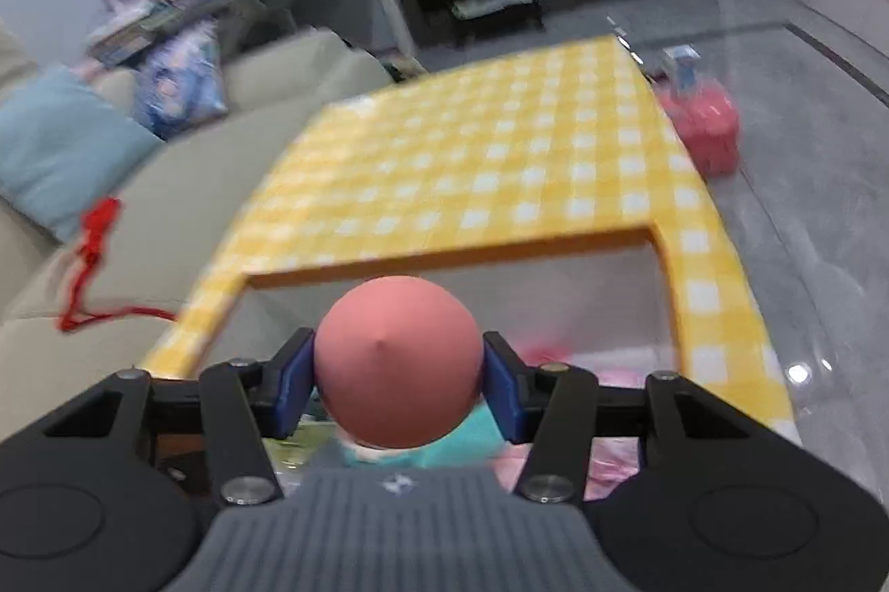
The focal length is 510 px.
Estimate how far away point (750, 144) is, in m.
1.01
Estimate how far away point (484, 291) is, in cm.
30.0
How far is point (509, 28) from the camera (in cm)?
225.9
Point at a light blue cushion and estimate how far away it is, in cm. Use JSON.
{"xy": [53, 148], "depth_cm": 98.2}
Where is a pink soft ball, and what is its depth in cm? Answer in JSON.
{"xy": [398, 351], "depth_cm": 12.2}
